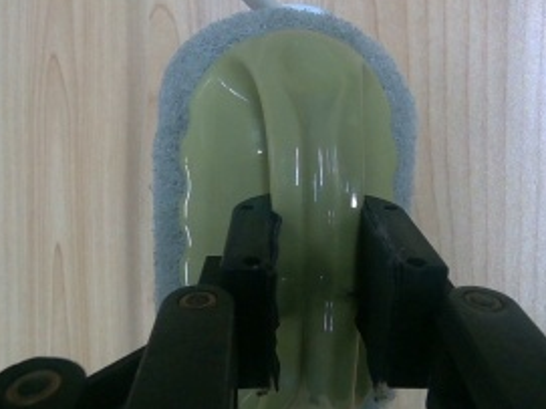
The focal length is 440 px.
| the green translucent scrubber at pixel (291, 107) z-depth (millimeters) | 101 |
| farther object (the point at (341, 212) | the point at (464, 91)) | point at (464, 91) |
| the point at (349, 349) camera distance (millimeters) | 97 |
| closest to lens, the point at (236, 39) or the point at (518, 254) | point at (236, 39) |
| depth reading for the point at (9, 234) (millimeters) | 239 |
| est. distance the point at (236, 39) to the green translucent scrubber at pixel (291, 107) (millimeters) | 35 |
